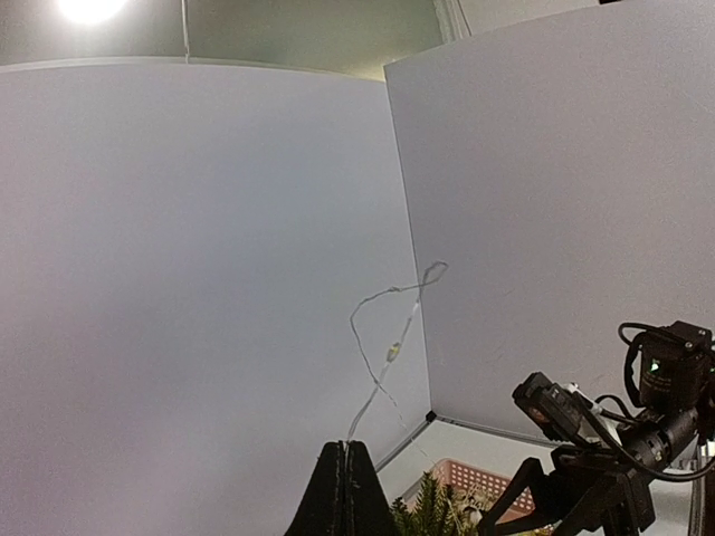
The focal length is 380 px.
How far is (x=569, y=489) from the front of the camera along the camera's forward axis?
0.23 meters

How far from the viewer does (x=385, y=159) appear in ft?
2.88

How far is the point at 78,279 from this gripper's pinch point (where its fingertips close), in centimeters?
48.6

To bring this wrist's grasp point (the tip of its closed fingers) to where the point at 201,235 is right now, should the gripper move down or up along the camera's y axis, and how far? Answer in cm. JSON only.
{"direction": "up", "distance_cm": 9.4}

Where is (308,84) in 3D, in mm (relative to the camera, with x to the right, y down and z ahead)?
(-78, -356, 706)

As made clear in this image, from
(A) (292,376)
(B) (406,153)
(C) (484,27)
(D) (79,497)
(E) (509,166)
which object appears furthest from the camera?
(C) (484,27)

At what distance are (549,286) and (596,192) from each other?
0.23 metres

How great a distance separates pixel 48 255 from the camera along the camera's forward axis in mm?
390

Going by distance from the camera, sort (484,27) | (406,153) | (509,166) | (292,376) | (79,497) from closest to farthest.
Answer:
1. (79,497)
2. (292,376)
3. (509,166)
4. (406,153)
5. (484,27)

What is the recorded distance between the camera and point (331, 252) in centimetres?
75.1

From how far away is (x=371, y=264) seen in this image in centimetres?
83.8

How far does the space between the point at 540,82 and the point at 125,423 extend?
94.6 cm

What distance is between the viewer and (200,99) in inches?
21.37

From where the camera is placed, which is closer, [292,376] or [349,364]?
[292,376]

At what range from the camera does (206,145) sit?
1.826ft

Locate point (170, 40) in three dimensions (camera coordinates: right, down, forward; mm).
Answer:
(-312, -390, 543)

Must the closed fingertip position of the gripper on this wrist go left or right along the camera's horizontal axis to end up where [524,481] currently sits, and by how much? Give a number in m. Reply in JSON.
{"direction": "right", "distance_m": 0.146}

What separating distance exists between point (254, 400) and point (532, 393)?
20.04 inches

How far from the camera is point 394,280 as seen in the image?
0.90 meters

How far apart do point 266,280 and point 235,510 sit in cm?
43.5

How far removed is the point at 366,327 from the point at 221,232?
39.7 cm

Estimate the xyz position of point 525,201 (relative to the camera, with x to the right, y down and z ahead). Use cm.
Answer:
(37.3, -12.6, 73.3)

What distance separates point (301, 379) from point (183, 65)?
1.946 ft

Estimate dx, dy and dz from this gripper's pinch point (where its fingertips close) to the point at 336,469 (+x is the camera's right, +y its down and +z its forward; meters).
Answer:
(-0.002, -0.006, -0.017)

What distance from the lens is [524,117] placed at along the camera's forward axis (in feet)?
2.24

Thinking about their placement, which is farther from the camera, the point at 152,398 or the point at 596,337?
the point at 596,337

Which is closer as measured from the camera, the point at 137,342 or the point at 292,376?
the point at 137,342
